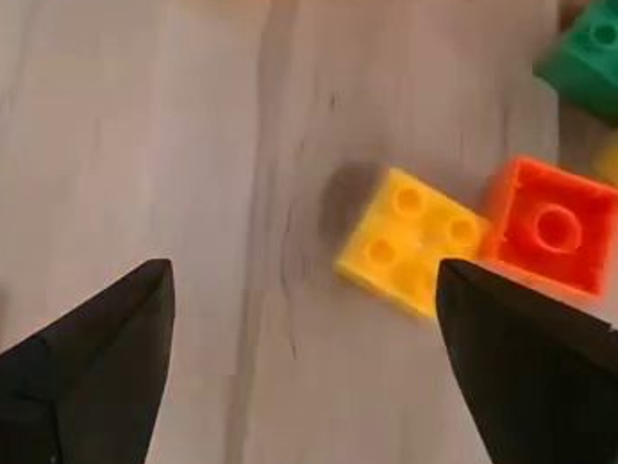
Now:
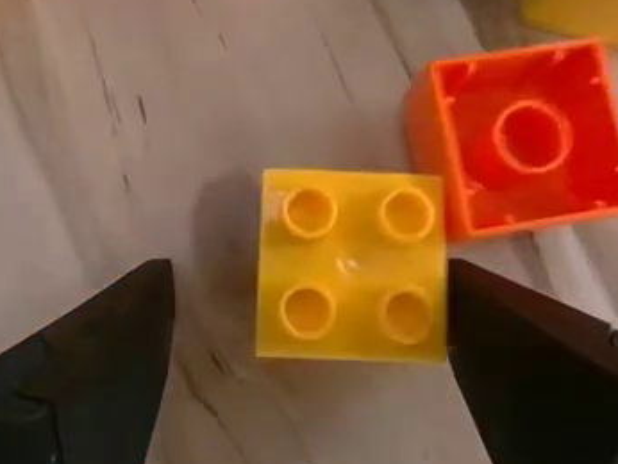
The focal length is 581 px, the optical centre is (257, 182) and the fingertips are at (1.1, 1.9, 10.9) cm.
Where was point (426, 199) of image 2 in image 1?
[476, 229]
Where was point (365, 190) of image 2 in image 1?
[444, 207]
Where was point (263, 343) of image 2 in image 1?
[347, 256]
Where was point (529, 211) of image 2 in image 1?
[532, 266]
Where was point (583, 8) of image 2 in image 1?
out of view
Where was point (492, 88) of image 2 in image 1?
[547, 191]
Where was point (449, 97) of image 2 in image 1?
[519, 183]
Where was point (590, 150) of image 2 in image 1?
[585, 254]
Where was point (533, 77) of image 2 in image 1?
[575, 197]
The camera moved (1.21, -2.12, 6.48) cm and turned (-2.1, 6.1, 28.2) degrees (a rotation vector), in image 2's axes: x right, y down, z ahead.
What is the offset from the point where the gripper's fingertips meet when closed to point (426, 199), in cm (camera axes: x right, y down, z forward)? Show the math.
Same point in image 1: (476, 229)
Lens distortion: small
With the camera's turn undone = (476, 229) rotated by (2.1, -6.1, -28.2) degrees = (402, 116)
Shift in y = 116 - 199 = -83 px
Pixels from centre = 116 - 182 = -66 px
Depth = (focal length * move down - pixels from centre * move ahead) / shift = (581 * (-2.12) - (-66) * 6.48) / (-83) = (-1231.72 - (-427.68)) / (-83) = -804.04 / (-83) = 9.7 cm
Right of the camera = (x - centre x) * depth / focal length = (426 - 257) * 9.7 / 581 = 2.8 cm
Down from the camera = (y - centre y) * depth / focal length = (199 - 182) * 9.7 / 581 = 0.3 cm
From the fingertips = (right, down, depth) - fingertips = (2.8, 0.3, 9.7) - (1.1, 1.9, 10.9) = (1.7, -1.6, -1.2) cm
Would the fingertips close on that exact spot? no
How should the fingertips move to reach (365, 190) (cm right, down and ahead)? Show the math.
Same point in image 1: (444, 207)
Lens distortion: small
With the camera's turn undone = (444, 207) rotated by (2.1, -6.1, -28.2) degrees = (365, 112)
Shift in y = 112 - 190 = -78 px
Pixels from centre = 112 - 182 = -70 px
Depth = (focal length * move down - pixels from centre * move ahead) / shift = (581 * (-2.12) - (-70) * 6.48) / (-78) = (-1231.72 - (-453.6)) / (-78) = -778.12 / (-78) = 10.0 cm
Right of the camera = (x - centre x) * depth / focal length = (365 - 257) * 10.0 / 581 = 1.9 cm
Down from the camera = (y - centre y) * depth / focal length = (190 - 182) * 10.0 / 581 = 0.1 cm
From the fingertips = (right, down, depth) - fingertips = (1.9, 0.1, 10.0) - (1.1, 1.9, 10.9) = (0.8, -1.8, -0.9) cm
Would the fingertips close on that exact spot? no
